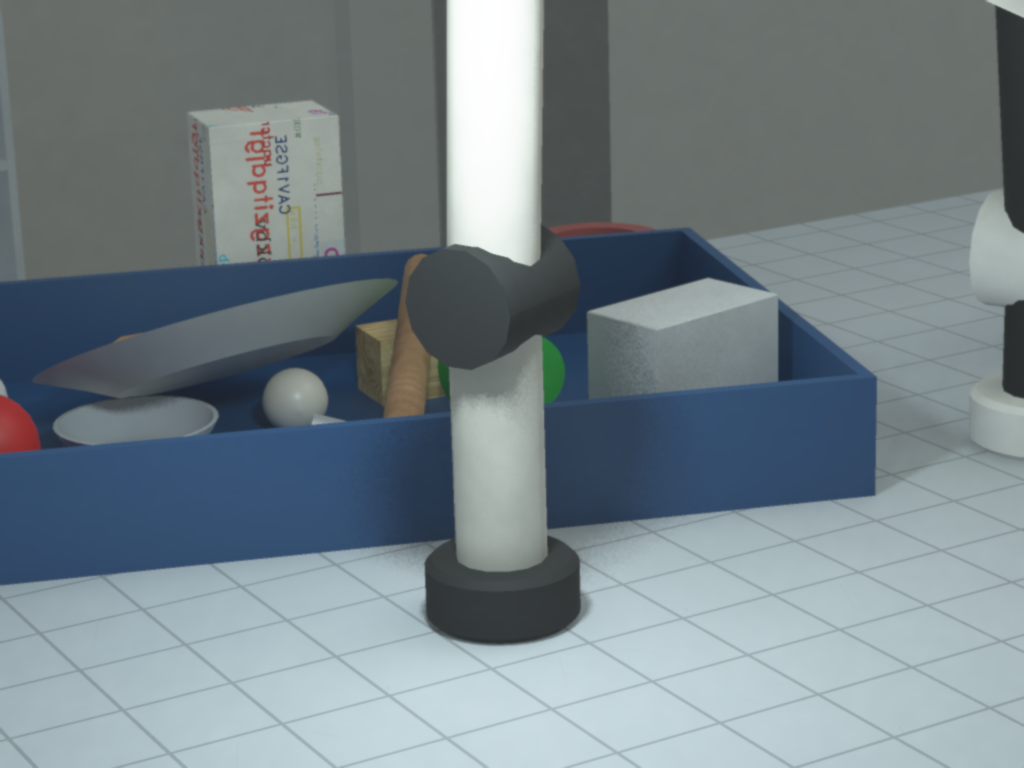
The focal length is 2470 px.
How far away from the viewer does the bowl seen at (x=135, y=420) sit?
162 centimetres.
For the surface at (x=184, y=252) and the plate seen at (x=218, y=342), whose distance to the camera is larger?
The surface at (x=184, y=252).
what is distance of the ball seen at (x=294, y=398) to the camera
160 centimetres.
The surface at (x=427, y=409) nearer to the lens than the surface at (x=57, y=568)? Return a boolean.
False
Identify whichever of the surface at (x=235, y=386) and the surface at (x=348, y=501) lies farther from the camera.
The surface at (x=235, y=386).
